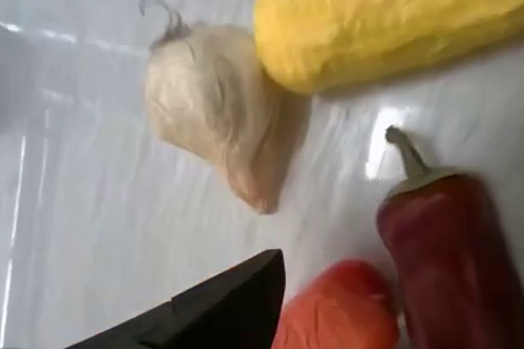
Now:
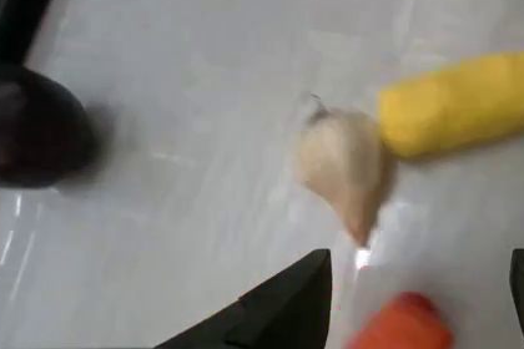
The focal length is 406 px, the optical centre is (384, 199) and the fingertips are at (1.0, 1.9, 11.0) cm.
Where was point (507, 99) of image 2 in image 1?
[443, 3]
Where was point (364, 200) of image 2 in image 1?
[251, 155]
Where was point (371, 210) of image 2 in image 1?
[276, 163]
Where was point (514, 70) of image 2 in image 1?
out of view
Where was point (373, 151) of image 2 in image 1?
[249, 89]
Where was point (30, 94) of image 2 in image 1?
out of view
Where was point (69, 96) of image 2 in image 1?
out of view
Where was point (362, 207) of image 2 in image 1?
[250, 165]
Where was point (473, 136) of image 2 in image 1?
[400, 59]
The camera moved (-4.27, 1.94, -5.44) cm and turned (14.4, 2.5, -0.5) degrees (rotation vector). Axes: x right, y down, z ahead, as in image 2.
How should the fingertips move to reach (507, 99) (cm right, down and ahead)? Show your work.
In image 1: (443, 3)
Lens distortion: small
With the camera's turn undone = (443, 3) rotated by (-14.4, -2.5, 0.5) degrees = (422, 118)
Disparity in x = 422 - 507 = -85 px
Pixels from centre = 422 - 384 = 38 px
Depth = (focal length * move right - pixels from centre * move ahead) / disparity = (406 * (-4.27) - 38 * (-5.44)) / (-85) = (-1733.62 - (-206.72)) / (-85) = -1526.9 / (-85) = 18.0 cm
Right of the camera = (x - centre x) * depth / focal length = (507 - 384) * 18.0 / 406 = 5.5 cm
Down from the camera = (y - centre y) * depth / focal length = (99 - 199) * 18.0 / 406 = -4.4 cm
Offset = (right, down, depth) - fingertips = (5.5, -4.4, 18.0) - (1.0, 1.9, 11.0) = (4.5, -6.3, 7.0) cm
Between the fingers? no
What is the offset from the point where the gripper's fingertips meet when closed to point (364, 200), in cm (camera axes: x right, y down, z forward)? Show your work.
In image 1: (251, 155)
Lens distortion: small
With the camera's turn undone = (251, 155) rotated by (-14.4, -2.5, 0.5) degrees = (230, 256)
Disparity in x = 230 - 364 = -134 px
Pixels from centre = 230 - 384 = -154 px
Depth = (focal length * move right - pixels from centre * move ahead) / disparity = (406 * (-4.27) - (-154) * (-5.44)) / (-134) = (-1733.62 - 837.76) / (-134) = -2571.38 / (-134) = 19.2 cm
Right of the camera = (x - centre x) * depth / focal length = (364 - 384) * 19.2 / 406 = -0.9 cm
Down from the camera = (y - centre y) * depth / focal length = (200 - 199) * 19.2 / 406 = 0.0 cm
Offset = (right, down, depth) - fingertips = (-0.9, 0.0, 19.2) - (1.0, 1.9, 11.0) = (-1.9, -1.9, 8.2) cm
Between the fingers? no
